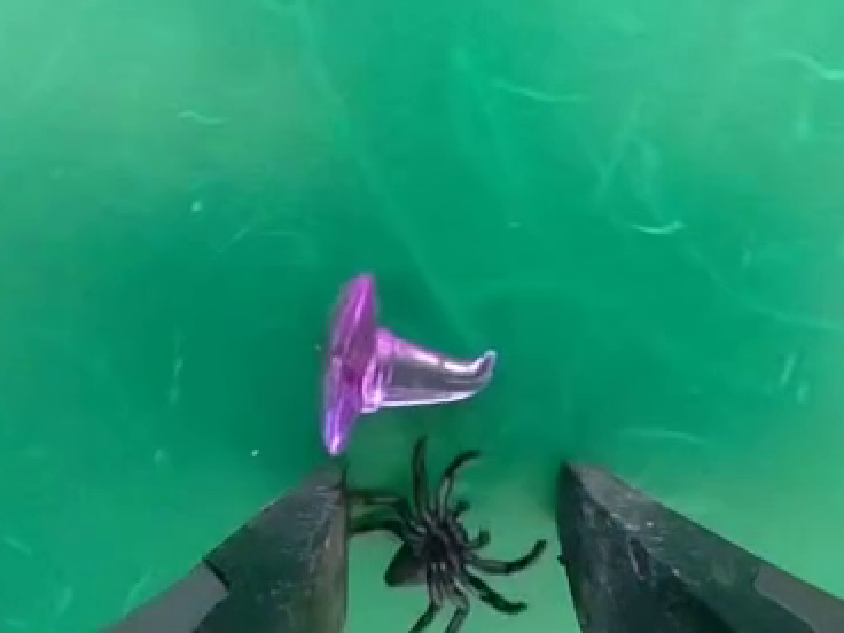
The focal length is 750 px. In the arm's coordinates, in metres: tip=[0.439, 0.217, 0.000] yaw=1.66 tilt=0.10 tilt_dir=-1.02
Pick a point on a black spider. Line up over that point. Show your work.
Black spider: at (436, 558)
Spot straight below the gripper: (478, 510)
Gap right in the picture ≈ -0.005 m
Gap up in the picture ≈ -0.004 m
Picture right, in the arm's axes = (cos(yaw), sin(yaw)) = (cos(1.66), sin(1.66)) = (-0.089, 0.996)
Picture up, in the arm's axes = (-sin(yaw), cos(yaw)) = (-0.996, -0.089)
Move = gap right × picture right + gap up × picture up = -0.005 × (-0.089, 0.996) + (-0.004) × (-0.996, -0.089) = (0.004, -0.005) m
New position = tip + move = (0.439, 0.217) + (0.004, -0.005) = (0.443, 0.212) m
Length of the move = √(0.004² + (-0.005)²) = 0.006 m
Lined up already (within 0.02 m)? 0.006 < 0.02, so yes
